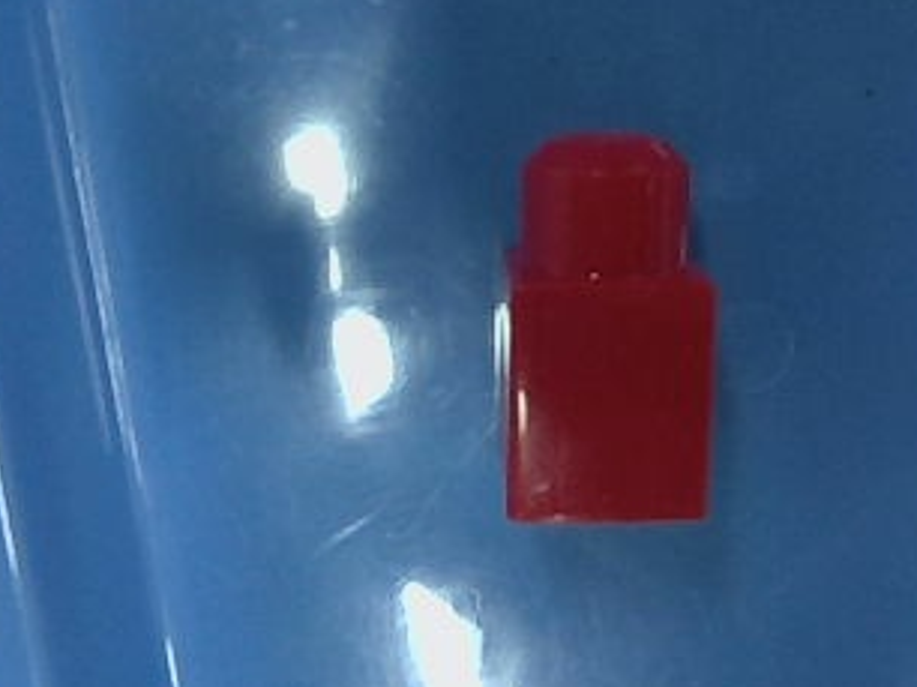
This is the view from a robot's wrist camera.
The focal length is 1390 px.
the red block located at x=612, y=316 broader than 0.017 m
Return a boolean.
true
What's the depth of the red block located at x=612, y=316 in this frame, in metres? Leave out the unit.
0.209
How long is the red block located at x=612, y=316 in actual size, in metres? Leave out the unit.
0.060
